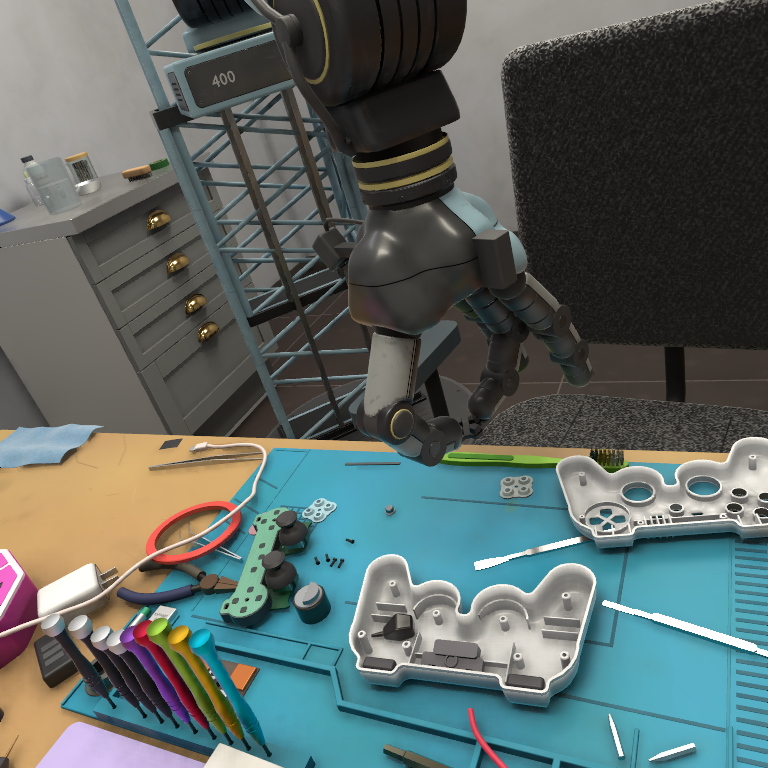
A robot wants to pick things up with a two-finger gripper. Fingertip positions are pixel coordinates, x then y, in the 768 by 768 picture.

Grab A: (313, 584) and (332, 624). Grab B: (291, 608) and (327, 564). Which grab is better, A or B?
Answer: A

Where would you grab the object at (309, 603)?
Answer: [[285, 625], [343, 593]]

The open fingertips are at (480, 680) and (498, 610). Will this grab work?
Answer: No

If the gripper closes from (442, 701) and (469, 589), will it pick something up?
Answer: Yes

